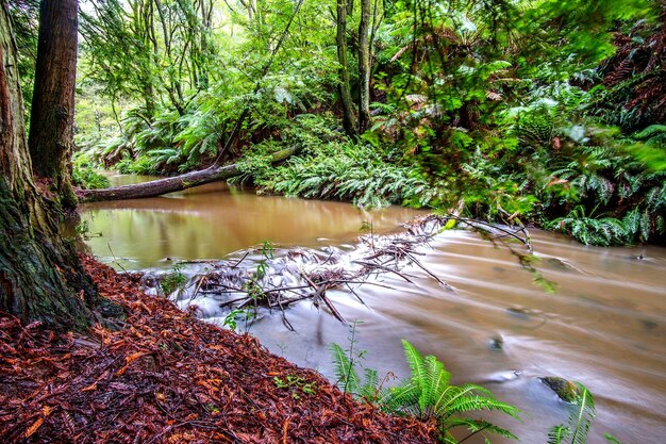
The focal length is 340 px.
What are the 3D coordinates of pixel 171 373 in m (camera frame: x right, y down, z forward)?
(-0.68, 0.64, 1.42)

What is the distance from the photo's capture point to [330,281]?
356 cm

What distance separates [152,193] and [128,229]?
145 inches

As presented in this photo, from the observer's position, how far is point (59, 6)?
15.6ft

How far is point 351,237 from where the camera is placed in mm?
5766

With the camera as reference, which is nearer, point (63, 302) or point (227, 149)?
point (63, 302)

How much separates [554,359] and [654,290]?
2289mm

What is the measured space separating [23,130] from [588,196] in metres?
7.42

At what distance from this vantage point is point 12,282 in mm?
1394

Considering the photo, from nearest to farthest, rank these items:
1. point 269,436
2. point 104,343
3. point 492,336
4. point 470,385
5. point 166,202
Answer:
1. point 269,436
2. point 104,343
3. point 470,385
4. point 492,336
5. point 166,202

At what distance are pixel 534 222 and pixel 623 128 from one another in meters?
2.27

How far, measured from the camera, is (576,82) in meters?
7.51

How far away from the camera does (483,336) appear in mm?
2859

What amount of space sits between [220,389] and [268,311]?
1762 mm

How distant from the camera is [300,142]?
11766 millimetres

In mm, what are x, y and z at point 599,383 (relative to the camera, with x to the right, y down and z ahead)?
(1846, 1120, 2324)

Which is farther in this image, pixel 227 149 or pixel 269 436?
pixel 227 149

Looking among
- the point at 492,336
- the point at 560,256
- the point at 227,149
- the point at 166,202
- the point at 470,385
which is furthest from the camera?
the point at 227,149

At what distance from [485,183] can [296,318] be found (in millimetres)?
2295

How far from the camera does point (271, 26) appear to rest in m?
9.81

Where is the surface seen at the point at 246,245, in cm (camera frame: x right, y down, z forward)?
(-140, 38, 541)

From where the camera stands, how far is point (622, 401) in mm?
2150

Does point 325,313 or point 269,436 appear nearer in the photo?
point 269,436
